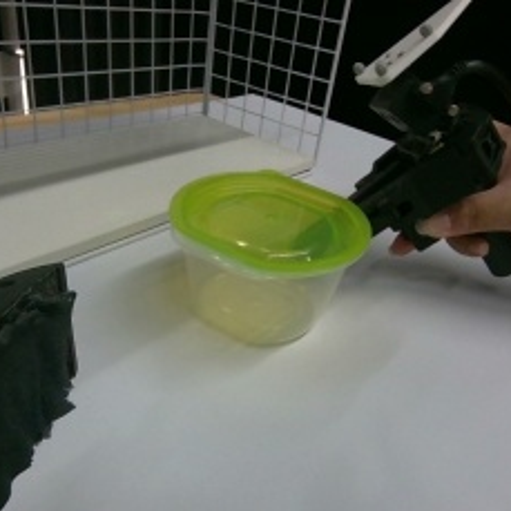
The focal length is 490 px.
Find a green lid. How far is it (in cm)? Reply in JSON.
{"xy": [271, 224], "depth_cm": 28.7}
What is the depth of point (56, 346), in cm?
8.1
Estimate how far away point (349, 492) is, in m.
0.196
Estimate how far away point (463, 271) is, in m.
0.370
